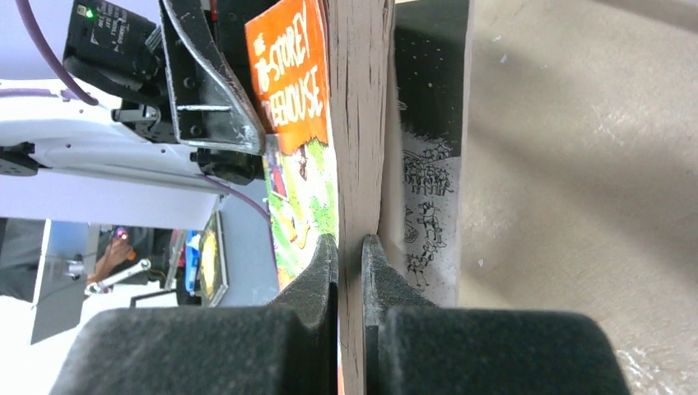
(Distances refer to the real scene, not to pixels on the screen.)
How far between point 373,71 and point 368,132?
0.86 inches

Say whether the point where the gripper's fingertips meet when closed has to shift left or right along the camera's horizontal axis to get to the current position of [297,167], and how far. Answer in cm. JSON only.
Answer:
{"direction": "left", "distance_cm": 2.6}

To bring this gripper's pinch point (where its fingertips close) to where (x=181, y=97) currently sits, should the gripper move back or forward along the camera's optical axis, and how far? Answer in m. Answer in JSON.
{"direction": "forward", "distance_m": 0.073}

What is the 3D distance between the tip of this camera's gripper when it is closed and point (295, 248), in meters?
0.053

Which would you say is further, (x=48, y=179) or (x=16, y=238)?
(x=16, y=238)

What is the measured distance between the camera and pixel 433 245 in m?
0.161

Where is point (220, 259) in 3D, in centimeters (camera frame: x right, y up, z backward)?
(-31.0, -12.8, -81.6)

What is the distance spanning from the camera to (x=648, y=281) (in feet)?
0.636

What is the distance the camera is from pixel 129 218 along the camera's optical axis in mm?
1013

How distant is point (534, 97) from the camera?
0.853ft

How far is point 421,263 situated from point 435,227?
1.8 cm

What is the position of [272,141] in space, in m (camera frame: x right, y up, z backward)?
(-0.045, 0.033, -0.192)

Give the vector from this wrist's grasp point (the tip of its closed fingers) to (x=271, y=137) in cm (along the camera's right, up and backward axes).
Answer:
(-4.4, 5.1, -4.3)

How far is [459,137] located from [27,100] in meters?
0.424

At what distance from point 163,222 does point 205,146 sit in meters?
1.008

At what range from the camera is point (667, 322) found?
7.30 inches

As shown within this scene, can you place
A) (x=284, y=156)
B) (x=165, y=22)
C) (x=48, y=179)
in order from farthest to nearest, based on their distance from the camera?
(x=48, y=179)
(x=165, y=22)
(x=284, y=156)

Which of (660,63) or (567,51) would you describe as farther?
(567,51)

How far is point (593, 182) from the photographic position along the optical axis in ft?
0.726

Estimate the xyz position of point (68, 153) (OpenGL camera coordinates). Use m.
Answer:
(-0.352, 0.061, -0.433)

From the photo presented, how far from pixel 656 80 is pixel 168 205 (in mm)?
1091

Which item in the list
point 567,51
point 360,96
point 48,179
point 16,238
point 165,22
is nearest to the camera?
point 360,96

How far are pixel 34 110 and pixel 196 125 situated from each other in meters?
0.251

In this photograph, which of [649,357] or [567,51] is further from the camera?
[567,51]

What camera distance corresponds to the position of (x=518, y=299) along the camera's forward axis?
25.3 centimetres

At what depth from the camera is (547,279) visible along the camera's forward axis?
0.782ft

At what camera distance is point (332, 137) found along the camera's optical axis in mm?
124
